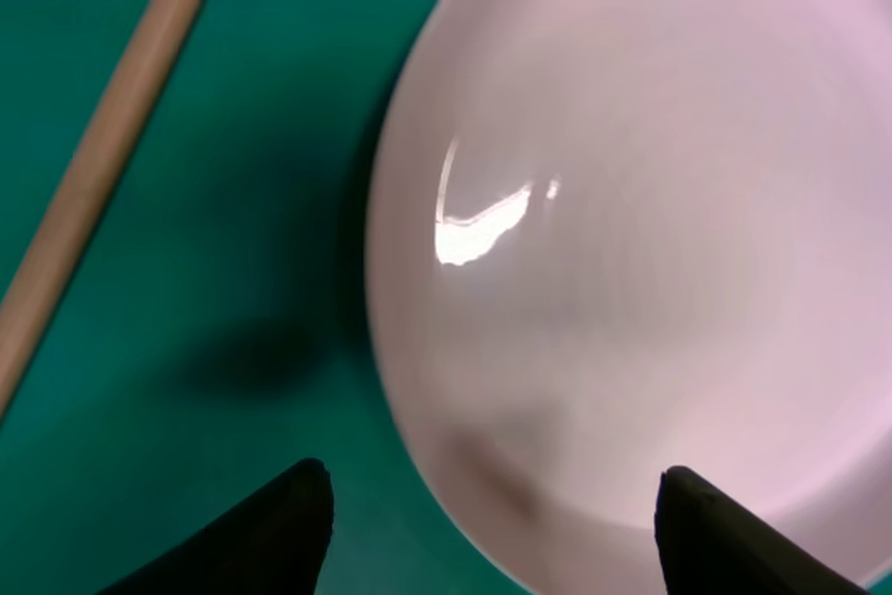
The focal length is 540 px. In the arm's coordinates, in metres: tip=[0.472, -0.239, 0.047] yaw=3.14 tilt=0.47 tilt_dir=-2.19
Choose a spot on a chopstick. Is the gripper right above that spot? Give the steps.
Chopstick: at (66, 248)
Where the gripper would land: (453, 428)
Gap right in the image ~ -0.080 m
Gap up in the image ~ 0.043 m
Image right, in the arm's axes = (cos(yaw), sin(yaw)) = (cos(3.14), sin(3.14)) = (-1.000, 0.002)
Image up, in the arm's axes = (-sin(yaw), cos(yaw)) = (-0.002, -1.000)
Move = gap right * image right + gap up * image up = -0.080 * (-1.000, 0.002) + 0.043 * (-0.002, -1.000) = (0.080, -0.043) m
Target = tip + move = (0.472, -0.239) + (0.080, -0.043) = (0.552, -0.282) m
Distance to move = sqrt(0.080**2 + (-0.043)**2) = 0.091 m
Lined up (within 0.02 m)? 0.091 >= 0.02, so no
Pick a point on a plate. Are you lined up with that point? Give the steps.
Plate: at (678, 248)
Where the gripper would land: (453, 428)
Gap right in the image ~ 0.063 m
Gap up in the image ~ 0.044 m
Image right, in the arm's axes = (cos(yaw), sin(yaw)) = (cos(3.14), sin(3.14)) = (-1.000, 0.002)
Image up, in the arm's axes = (-sin(yaw), cos(yaw)) = (-0.002, -1.000)
Move = gap right * image right + gap up * image up = 0.063 * (-1.000, 0.002) + 0.044 * (-0.002, -1.000) = (-0.063, -0.044) m
Target = tip + move = (0.472, -0.239) + (-0.063, -0.044) = (0.409, -0.283) m
Distance to move = sqrt((-0.063)**2 + (-0.044)**2) = 0.077 m
Lined up (within 0.02 m)? 0.077 >= 0.02, so no
